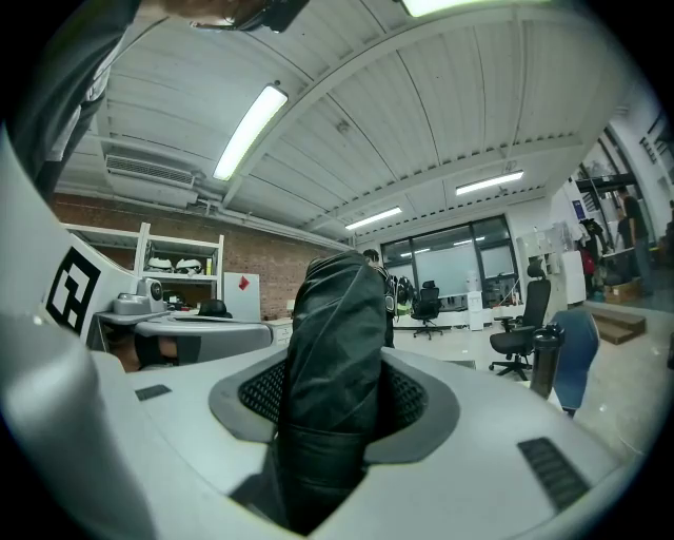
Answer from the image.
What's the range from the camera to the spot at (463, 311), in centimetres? 315.7 centimetres.
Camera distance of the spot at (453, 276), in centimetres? 357.2 centimetres.
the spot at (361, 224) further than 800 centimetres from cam Nope.
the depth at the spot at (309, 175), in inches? 87.7 inches.
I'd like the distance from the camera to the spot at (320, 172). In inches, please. 86.1 inches.
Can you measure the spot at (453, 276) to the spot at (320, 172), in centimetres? 390.4 centimetres.
